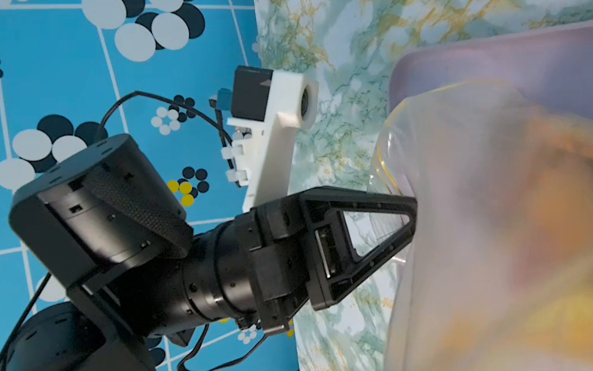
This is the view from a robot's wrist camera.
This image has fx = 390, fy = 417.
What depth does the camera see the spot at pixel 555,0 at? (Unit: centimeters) Approx. 19.9 centimeters.
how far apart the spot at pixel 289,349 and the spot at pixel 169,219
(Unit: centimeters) Approx. 54.7 centimeters.
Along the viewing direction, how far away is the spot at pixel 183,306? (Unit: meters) Approx. 0.270 meters.
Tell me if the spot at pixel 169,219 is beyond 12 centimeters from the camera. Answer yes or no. Yes.
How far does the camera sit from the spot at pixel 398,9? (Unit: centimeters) Approx. 31.7 centimeters.
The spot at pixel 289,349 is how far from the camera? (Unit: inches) Approx. 29.2 inches.
